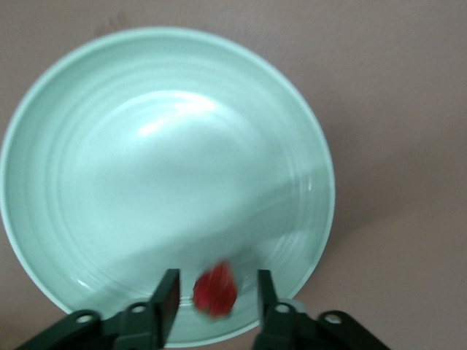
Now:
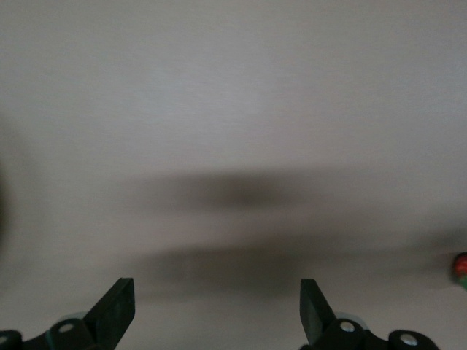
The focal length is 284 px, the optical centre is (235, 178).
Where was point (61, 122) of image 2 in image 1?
[349, 30]
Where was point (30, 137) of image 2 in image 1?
[318, 62]
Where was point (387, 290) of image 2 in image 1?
out of view
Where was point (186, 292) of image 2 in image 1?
out of view
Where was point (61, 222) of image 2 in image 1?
[374, 151]
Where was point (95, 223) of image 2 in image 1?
[412, 137]
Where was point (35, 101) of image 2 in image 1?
[314, 16]
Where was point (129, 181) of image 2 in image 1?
[440, 73]
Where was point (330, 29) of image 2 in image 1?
out of view
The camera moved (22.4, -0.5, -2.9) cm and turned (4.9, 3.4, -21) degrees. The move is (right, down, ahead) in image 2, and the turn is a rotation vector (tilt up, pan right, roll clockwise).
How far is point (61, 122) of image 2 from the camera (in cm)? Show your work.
Same point in image 1: (349, 30)
Lens distortion: small
Without the rotation = (349, 30) rotated by (-4.9, -3.4, 21) degrees = (365, 106)
Shift in x = 365 - 61 = 304 px
Pixels from centre = 365 - 235 = 130 px
Depth = (focal length * move right - pixels from centre * move ahead) / shift = (284 * 22.4 - 130 * (-2.9)) / 304 = (6361.6 - (-377)) / 304 = 6738.6 / 304 = 22.2 cm
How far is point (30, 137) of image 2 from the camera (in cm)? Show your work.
Same point in image 1: (318, 62)
Lens distortion: small
Without the rotation = (318, 62) rotated by (-4.9, -3.4, 21) degrees = (328, 123)
Shift in x = 328 - 30 = 298 px
Pixels from centre = 328 - 235 = 93 px
Depth = (focal length * move right - pixels from centre * move ahead) / shift = (284 * 22.4 - 93 * (-2.9)) / 298 = (6361.6 - (-269.7)) / 298 = 6631.3 / 298 = 22.3 cm
